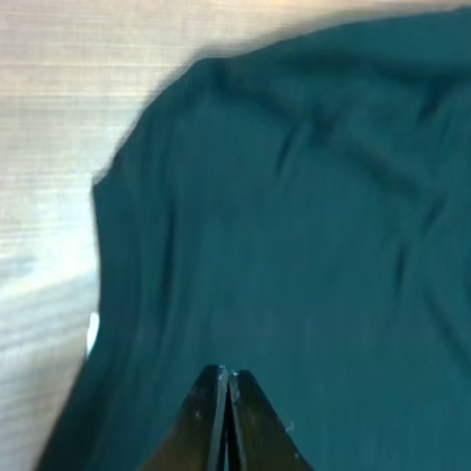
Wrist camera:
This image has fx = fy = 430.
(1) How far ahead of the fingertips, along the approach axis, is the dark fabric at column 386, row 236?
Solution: Around 18.2 centimeters to go.
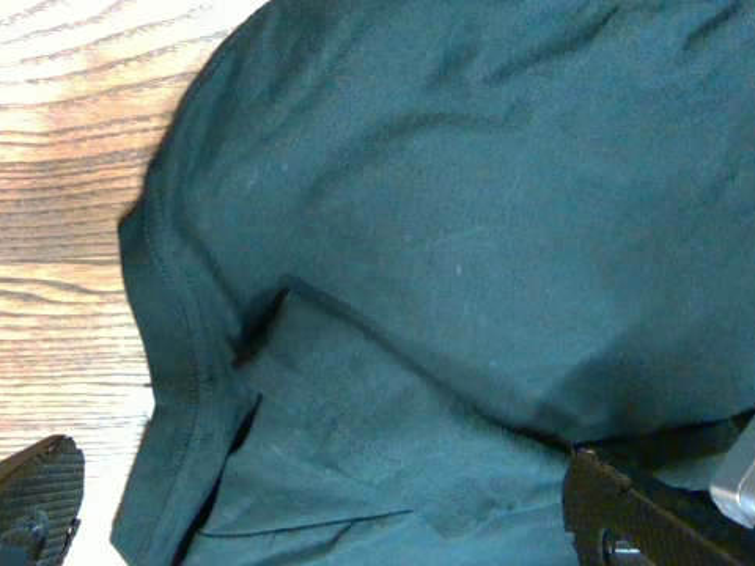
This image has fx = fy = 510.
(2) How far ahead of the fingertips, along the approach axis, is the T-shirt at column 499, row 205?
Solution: Around 14.6 centimeters to go.
